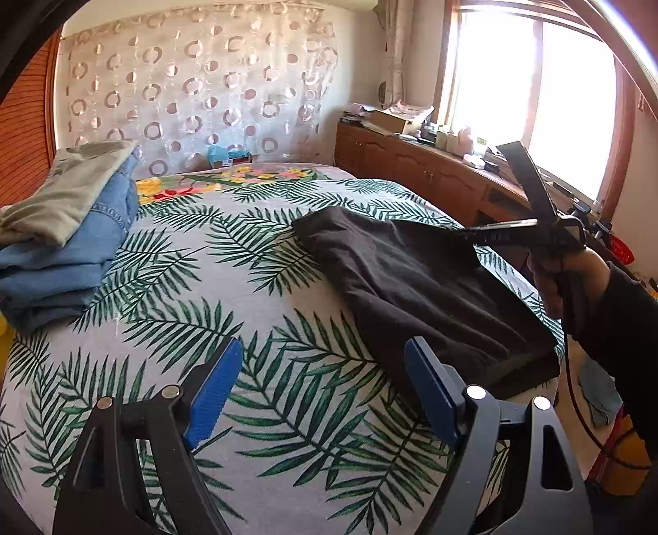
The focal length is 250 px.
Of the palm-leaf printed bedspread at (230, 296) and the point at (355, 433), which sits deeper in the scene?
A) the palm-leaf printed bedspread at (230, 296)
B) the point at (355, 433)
A)
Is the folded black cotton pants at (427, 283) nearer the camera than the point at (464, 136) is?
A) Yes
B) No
A)
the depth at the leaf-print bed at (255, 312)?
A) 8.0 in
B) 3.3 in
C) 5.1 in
A)
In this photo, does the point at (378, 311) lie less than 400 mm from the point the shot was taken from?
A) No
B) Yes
B)
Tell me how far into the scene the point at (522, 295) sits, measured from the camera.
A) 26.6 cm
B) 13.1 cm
A)
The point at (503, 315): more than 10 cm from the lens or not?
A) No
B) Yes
B)
